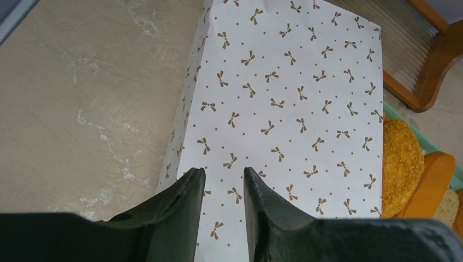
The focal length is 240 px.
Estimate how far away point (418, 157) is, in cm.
33.0
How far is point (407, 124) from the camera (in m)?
0.367
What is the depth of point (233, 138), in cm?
25.9
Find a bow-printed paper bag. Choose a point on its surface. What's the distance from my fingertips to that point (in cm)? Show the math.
Where the fingertips would meet: pixel (223, 171), depth ≈ 14.8 cm
Bow-printed paper bag: pixel (278, 114), depth ≈ 27.9 cm
Forward = object depth - fingertip depth = 27.9 - 14.8 = 13.1 cm
Right of the fingertips ≈ 5.9 cm
Down from the fingertips ≈ -4.7 cm
Distance = sqrt(forward^2 + right^2 + down^2) = sqrt(13.1^2 + 5.9^2 + (-4.7)^2) = 15.1 cm
